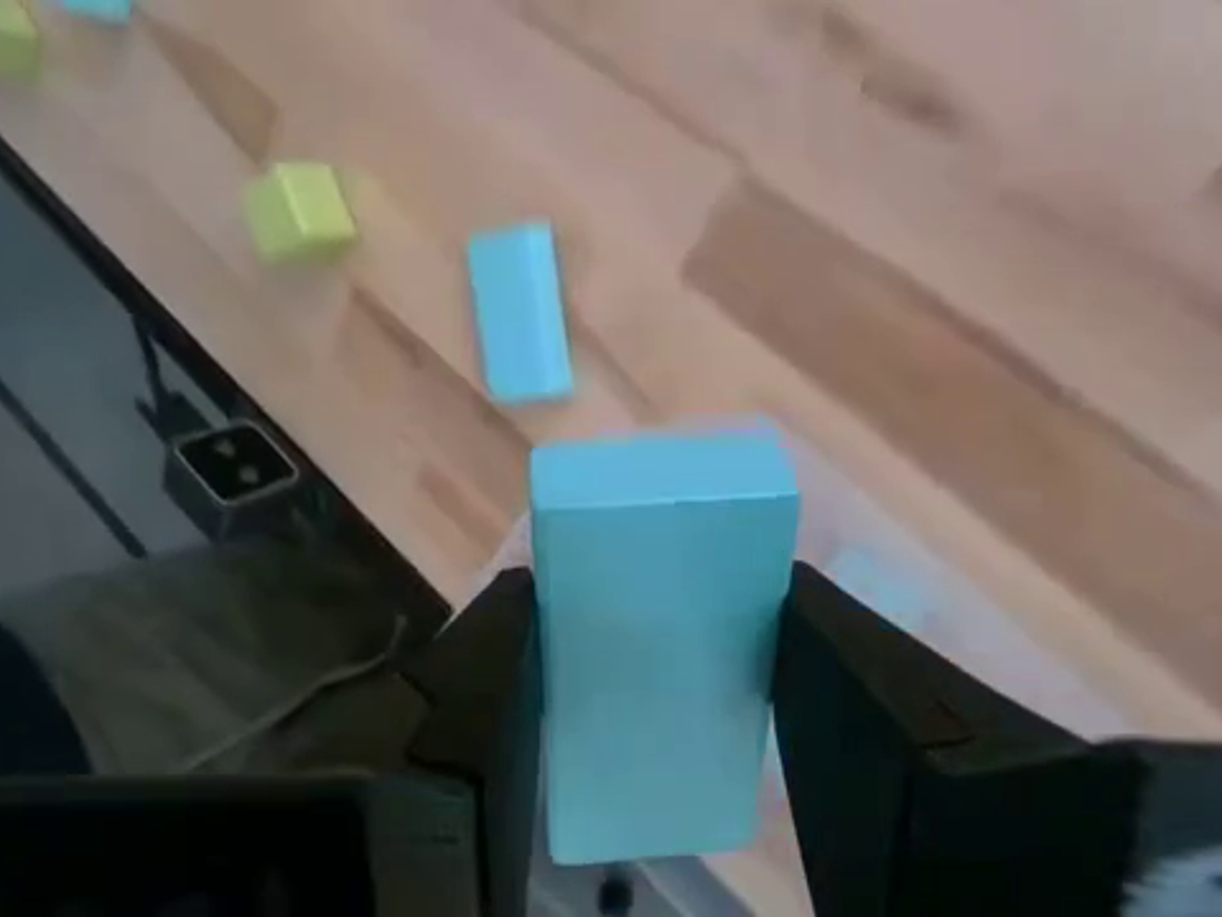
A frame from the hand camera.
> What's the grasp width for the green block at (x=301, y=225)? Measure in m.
0.041
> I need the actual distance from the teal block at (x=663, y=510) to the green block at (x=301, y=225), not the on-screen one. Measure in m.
0.283
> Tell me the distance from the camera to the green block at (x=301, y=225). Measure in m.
0.324
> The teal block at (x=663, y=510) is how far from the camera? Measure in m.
0.085
